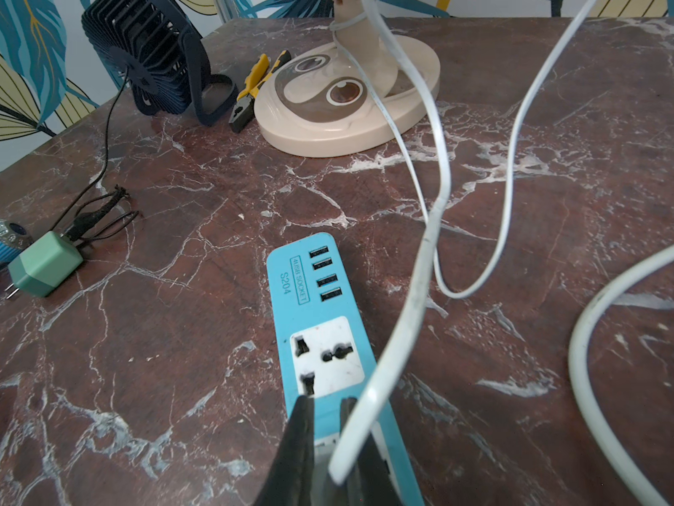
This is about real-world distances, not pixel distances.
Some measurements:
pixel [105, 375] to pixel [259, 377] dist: 12.2 cm.
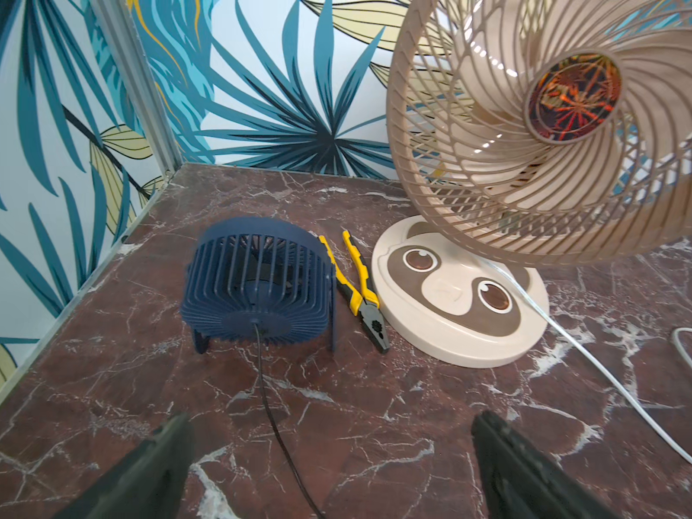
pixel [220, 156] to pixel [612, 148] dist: 56.1 cm.
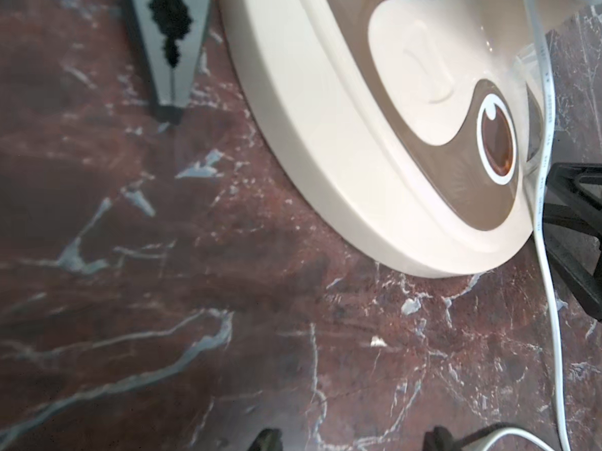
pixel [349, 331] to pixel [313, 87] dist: 8.9 cm.
